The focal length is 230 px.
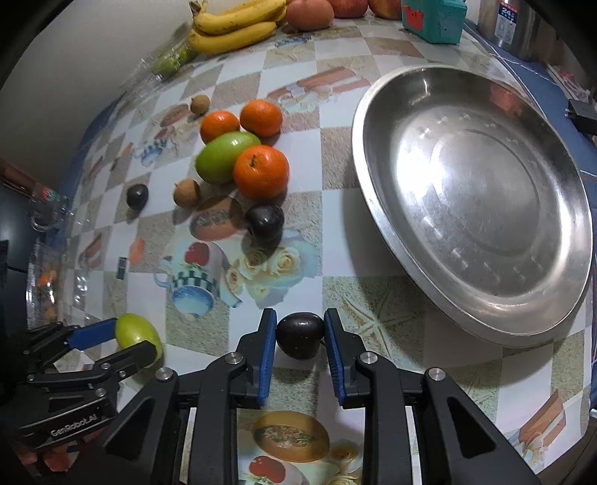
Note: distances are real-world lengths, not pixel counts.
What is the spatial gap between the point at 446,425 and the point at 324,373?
3.86 inches

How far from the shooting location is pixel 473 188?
0.129 metres

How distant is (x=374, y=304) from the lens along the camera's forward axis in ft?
0.439

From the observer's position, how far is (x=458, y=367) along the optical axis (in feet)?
0.355

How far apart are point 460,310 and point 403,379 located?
0.169 ft

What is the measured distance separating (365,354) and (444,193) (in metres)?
0.128

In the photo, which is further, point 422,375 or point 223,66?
point 223,66

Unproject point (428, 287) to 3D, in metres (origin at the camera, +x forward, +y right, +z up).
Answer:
(0.098, 0.064, -0.015)

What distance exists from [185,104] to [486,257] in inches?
14.74

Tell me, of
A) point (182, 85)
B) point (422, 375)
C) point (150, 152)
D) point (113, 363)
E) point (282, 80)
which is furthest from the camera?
point (182, 85)

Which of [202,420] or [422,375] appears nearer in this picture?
[202,420]

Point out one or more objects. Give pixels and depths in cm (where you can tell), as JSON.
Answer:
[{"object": "small dark plum", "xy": [300, 334], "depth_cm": 11.2}, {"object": "teal box", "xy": [433, 18]}, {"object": "big steel plate", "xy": [485, 186], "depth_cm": 12.6}, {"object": "metal canister", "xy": [511, 22]}]

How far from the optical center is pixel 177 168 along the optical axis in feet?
0.678

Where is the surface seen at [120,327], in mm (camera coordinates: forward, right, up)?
(141, -146, -59)

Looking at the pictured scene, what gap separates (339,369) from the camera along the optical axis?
0.072 meters

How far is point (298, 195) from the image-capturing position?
0.163 meters

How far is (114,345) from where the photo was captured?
0.184 meters

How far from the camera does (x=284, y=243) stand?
15.7 centimetres
